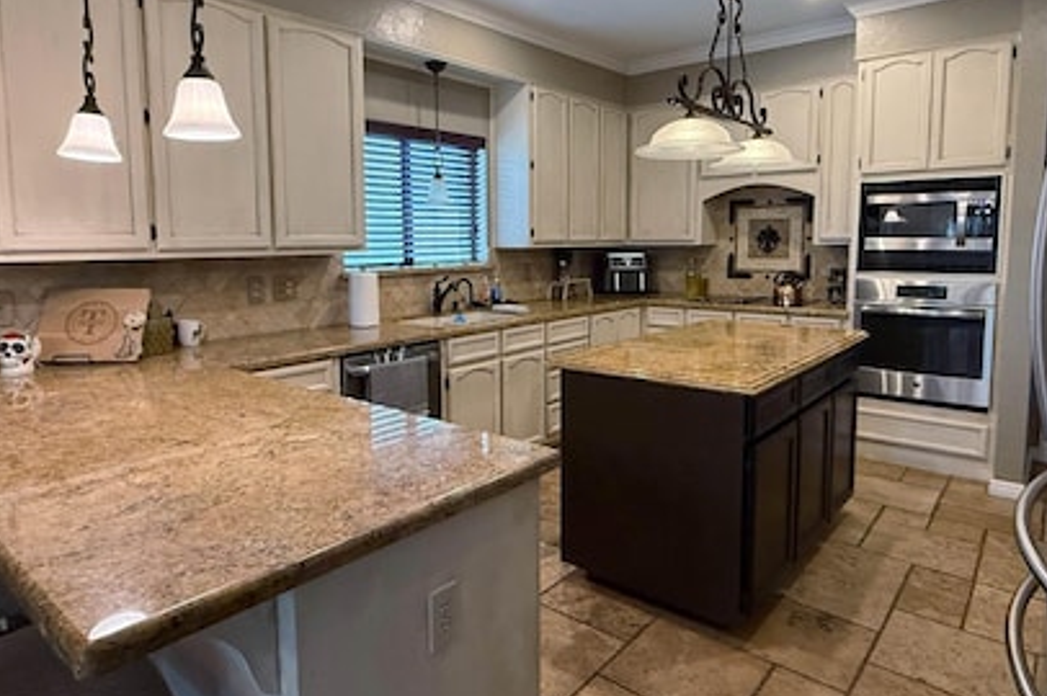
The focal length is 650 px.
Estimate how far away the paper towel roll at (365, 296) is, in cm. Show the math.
Endpoints: (364, 270), (363, 329)
Actual span ≈ 32.8 cm
Span in the image = √((364 − 363)² + (329 − 270)²) = 59 px
Depth = focal length × actual span ÷ span in the image = 650 × 32.8 ÷ 59 = 361.4 cm
